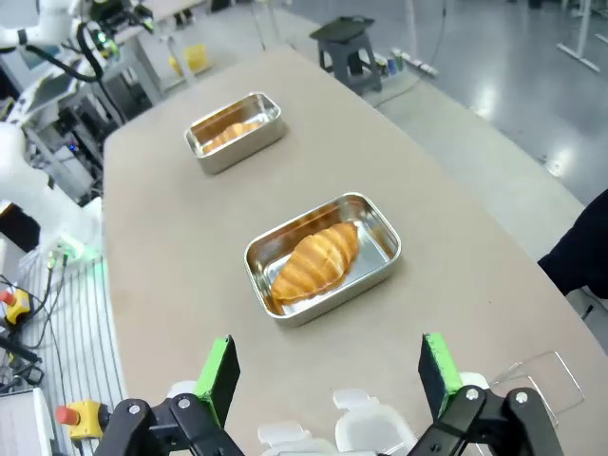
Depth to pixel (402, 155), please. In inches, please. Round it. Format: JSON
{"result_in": 22}
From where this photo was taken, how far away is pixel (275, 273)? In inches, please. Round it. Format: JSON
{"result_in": 19}
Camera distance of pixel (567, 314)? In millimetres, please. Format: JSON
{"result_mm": 345}
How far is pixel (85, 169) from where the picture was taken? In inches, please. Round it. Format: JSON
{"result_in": 84}
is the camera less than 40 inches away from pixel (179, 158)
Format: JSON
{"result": true}
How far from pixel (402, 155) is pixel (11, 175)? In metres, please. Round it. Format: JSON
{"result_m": 0.82}
